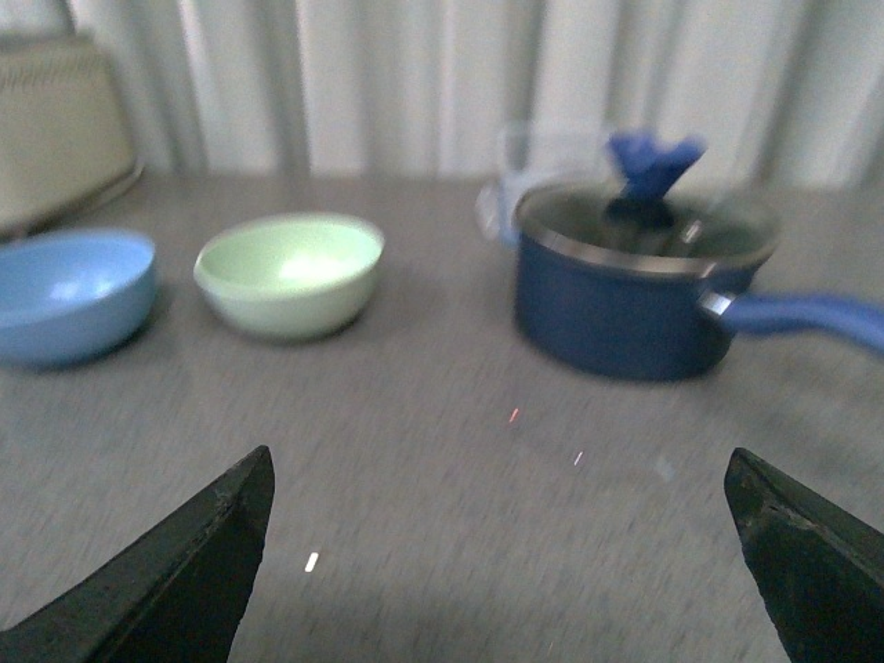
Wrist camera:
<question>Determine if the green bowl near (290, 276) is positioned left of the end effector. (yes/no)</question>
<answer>yes</answer>
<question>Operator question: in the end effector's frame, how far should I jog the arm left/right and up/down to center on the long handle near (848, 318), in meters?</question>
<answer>right: 0.179 meters, down: 0.048 meters</answer>
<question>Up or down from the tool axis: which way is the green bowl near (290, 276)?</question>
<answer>down</answer>
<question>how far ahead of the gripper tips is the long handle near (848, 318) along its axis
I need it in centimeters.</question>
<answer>14.7 centimeters</answer>
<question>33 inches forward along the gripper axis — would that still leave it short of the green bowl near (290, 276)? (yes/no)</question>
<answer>no</answer>
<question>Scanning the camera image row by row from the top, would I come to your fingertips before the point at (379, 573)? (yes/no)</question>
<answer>yes</answer>
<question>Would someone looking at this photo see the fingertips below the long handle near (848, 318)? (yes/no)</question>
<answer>yes</answer>
